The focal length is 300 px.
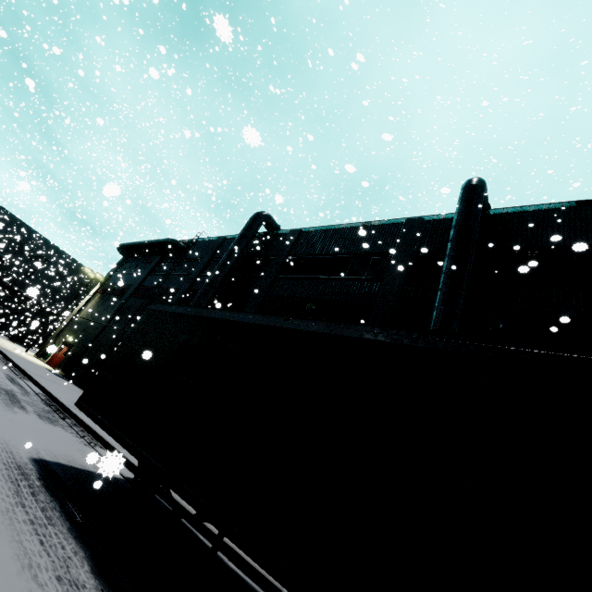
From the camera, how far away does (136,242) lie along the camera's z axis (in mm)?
31312

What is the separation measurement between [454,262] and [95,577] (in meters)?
12.0

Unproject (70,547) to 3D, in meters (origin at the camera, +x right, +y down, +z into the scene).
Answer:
(-3.01, 3.36, 3.96)

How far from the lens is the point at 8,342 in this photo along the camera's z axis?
30.2 m

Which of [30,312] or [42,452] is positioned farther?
[30,312]

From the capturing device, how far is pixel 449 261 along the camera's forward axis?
11.1 metres

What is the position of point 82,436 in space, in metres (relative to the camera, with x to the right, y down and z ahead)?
(-6.93, 4.56, 9.62)

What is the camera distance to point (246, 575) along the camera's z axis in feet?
18.1

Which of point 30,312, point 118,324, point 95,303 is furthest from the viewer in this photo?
point 30,312

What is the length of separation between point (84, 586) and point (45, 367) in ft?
87.7

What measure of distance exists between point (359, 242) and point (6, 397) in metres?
16.5

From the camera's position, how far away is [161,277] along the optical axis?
26.7 metres

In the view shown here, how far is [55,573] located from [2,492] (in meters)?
1.97

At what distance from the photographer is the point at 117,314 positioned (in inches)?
1029

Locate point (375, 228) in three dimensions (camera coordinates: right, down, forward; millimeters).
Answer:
(4571, -3876, 17109)

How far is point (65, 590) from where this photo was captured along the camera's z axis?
3.19m

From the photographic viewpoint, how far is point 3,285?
144ft

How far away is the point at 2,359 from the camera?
17.8 m

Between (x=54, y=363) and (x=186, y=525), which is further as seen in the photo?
(x=54, y=363)

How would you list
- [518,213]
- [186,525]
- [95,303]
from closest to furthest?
[186,525] → [518,213] → [95,303]

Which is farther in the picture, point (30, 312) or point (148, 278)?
point (30, 312)

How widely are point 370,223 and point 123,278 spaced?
26080mm

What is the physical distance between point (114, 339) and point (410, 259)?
2270cm
